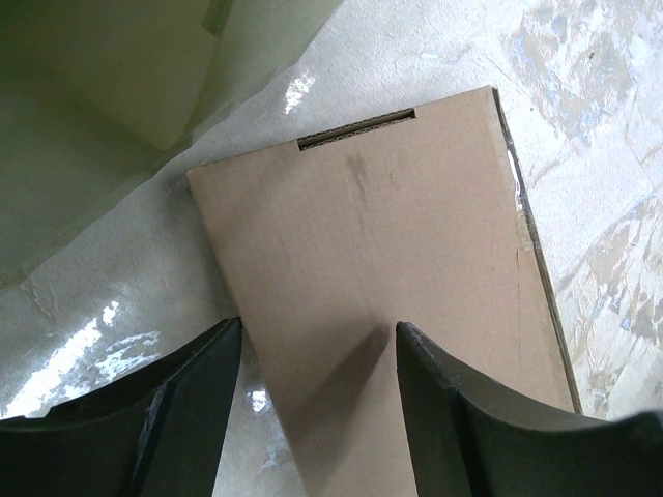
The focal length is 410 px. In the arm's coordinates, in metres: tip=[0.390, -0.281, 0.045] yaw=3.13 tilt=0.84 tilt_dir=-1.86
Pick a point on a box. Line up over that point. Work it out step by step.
Box: pixel (363, 227)
Going straight down, the gripper lands at: (314, 317)
Gap right in the picture ≈ 0.019 m
Gap up in the picture ≈ 0.033 m
Picture right, in the arm's axes = (cos(yaw), sin(yaw)) = (cos(3.13), sin(3.13)) = (-1.000, 0.012)
Picture up, in the arm's axes = (-sin(yaw), cos(yaw)) = (-0.012, -1.000)
Move = gap right × picture right + gap up × picture up = 0.019 × (-1.000, 0.012) + 0.033 × (-0.012, -1.000) = (-0.019, -0.033) m
New position = tip + move = (0.390, -0.281) + (-0.019, -0.033) = (0.371, -0.314) m
Distance to move = √((-0.019)² + (-0.033)²) = 0.038 m
Already lined up (within 0.02 m)? 0.038 ≥ 0.02, so no
